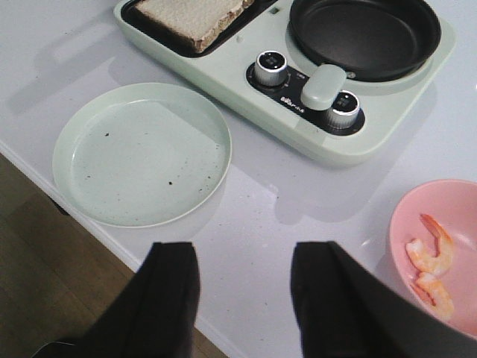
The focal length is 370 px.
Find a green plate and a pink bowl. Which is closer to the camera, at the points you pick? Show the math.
Green plate: at (141, 152), depth: about 40.4 cm
Pink bowl: at (446, 201), depth: about 33.8 cm
Compare the depths: 33.8 < 40.4
Closer to the camera: pink bowl
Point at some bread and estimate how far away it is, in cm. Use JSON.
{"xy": [195, 14], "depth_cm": 41.6}
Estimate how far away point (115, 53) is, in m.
0.495
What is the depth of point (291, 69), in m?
0.394
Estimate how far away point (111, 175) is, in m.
0.387
